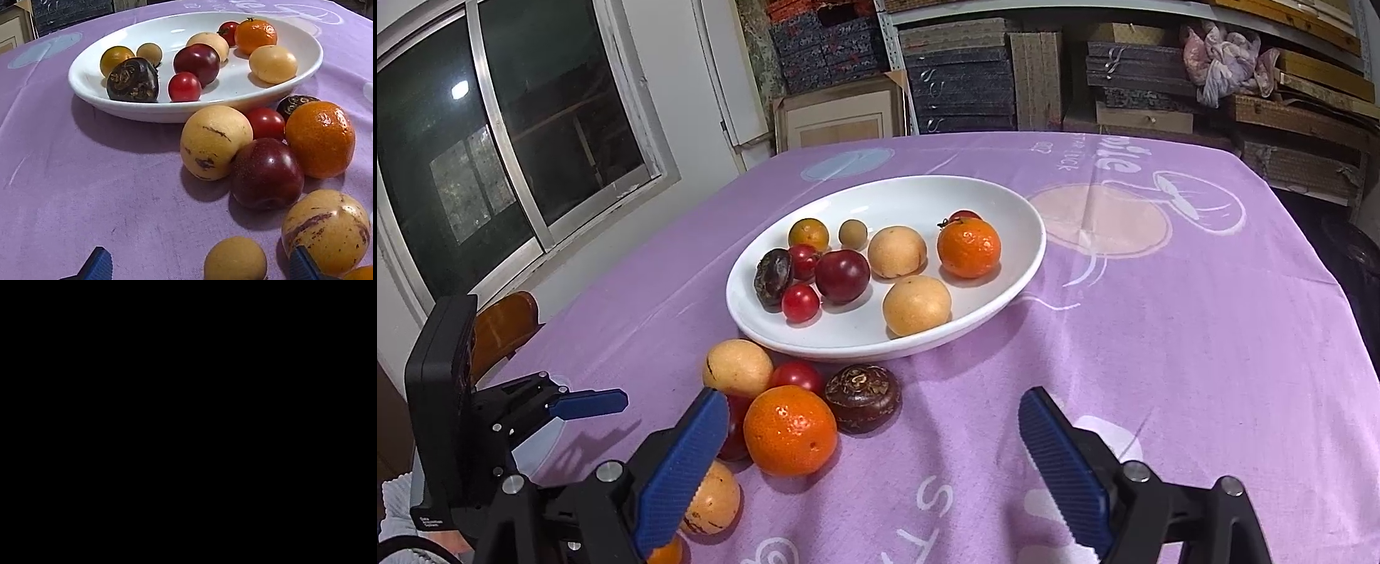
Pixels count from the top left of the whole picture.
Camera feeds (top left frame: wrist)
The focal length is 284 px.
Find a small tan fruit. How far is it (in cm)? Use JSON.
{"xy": [235, 266], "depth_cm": 12.0}
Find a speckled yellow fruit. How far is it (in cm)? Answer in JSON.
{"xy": [325, 231], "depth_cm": 11.2}
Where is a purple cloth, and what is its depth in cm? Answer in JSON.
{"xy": [16, 184], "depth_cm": 19.8}
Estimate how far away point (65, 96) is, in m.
0.29
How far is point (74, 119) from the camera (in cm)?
25.5
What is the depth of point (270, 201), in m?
0.14
